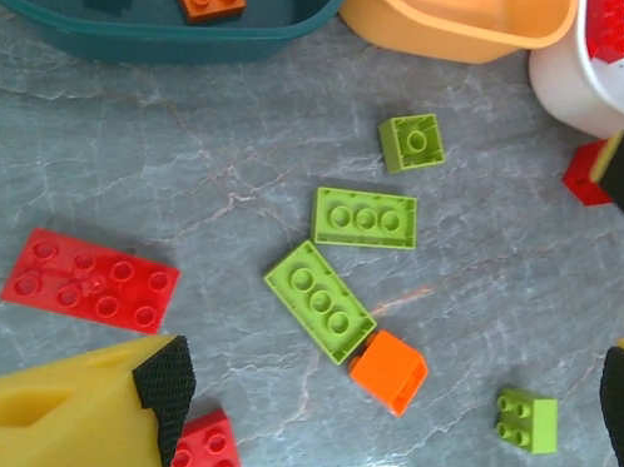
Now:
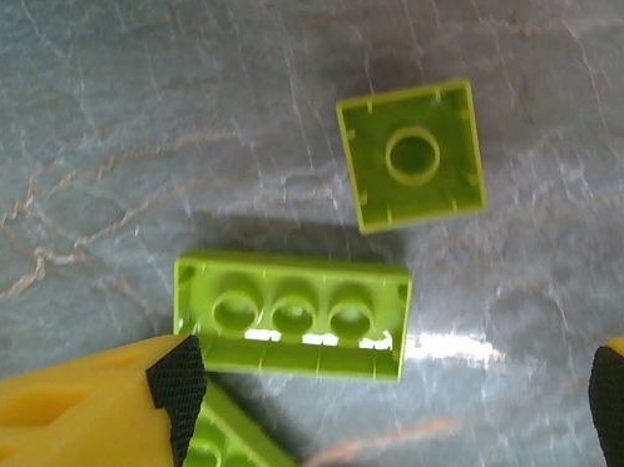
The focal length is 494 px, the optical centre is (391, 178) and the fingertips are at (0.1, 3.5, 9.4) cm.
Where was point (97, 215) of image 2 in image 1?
[264, 176]
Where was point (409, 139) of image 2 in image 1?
[415, 135]
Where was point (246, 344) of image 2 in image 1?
[345, 236]
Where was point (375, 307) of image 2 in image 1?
[399, 217]
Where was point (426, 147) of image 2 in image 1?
[421, 138]
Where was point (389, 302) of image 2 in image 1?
[405, 214]
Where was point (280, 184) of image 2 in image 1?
[350, 163]
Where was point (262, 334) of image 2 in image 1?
[351, 231]
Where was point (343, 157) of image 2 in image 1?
[381, 148]
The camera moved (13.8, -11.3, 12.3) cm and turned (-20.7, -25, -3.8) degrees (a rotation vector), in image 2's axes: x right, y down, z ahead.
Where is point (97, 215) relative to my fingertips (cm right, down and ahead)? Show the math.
In image 1: (264, 176)
Lens distortion: small
Without the rotation = (264, 176) rotated by (20.7, 25, 3.8) degrees = (491, -14)
Shift in x = 491 − 97 = 394 px
Pixels from centre = 491 − 391 = 100 px
Depth = (focal length × move right − pixels from centre × move ahead) ÷ shift = (494 × 13.8 − 100 × 12.3) ÷ 394 = (6817.2 − 1230) ÷ 394 = 5587.2 ÷ 394 = 14.2 cm
Right of the camera = (x − centre x) × depth ÷ focal length = (97 − 391) × 14.2 ÷ 494 = -8.5 cm
Down from the camera = (y − centre y) × depth ÷ focal length = (215 − 178) × 14.2 ÷ 494 = 1.1 cm
Offset = (right, down, depth) − fingertips = (-8.5, 1.1, 14.2) − (0.1, 3.5, 9.4) = (-8.6, -2.4, 4.8) cm
Between the fingers? no
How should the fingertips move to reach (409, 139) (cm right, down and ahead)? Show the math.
In image 1: (415, 135)
Lens distortion: small
Without the rotation = (415, 135) rotated by (20.7, 25, 3.8) degrees = (682, -73)
Shift in x = 682 − 409 = 273 px
Pixels from centre = 682 − 391 = 291 px
Depth = (focal length × move right − pixels from centre × move ahead) ÷ shift = (494 × 13.8 − 291 × 12.3) ÷ 273 = (6817.2 − 3579.3) ÷ 273 = 3237.9 ÷ 273 = 11.9 cm
Right of the camera = (x − centre x) × depth ÷ focal length = (409 − 391) × 11.9 ÷ 494 = 0.4 cm
Down from the camera = (y − centre y) × depth ÷ focal length = (139 − 178) × 11.9 ÷ 494 = -0.9 cm
Offset = (right, down, depth) − fingertips = (0.4, -0.9, 11.9) − (0.1, 3.5, 9.4) = (0.3, -4.4, 2.5) cm
Between the fingers? no
